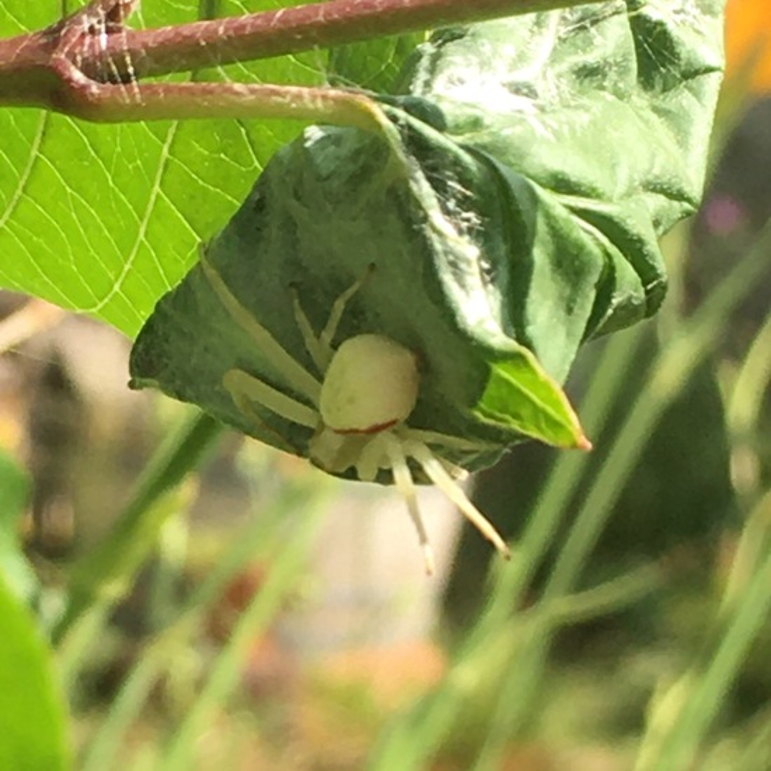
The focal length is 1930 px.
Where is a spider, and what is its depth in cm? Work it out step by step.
Pixel: (352, 407)
Opposite edges: (201, 264), (506, 547)
Size in the image = sqrt((506 - 201)^2 + (547 - 264)^2) = 416 px
Physical size ≈ 2.6 cm
Depth = focal length * physical size / size in the image = 1930 * 2.6 / 416 = 12.1 cm
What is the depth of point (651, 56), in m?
0.12
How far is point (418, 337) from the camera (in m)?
0.11
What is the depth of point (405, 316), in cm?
11.2
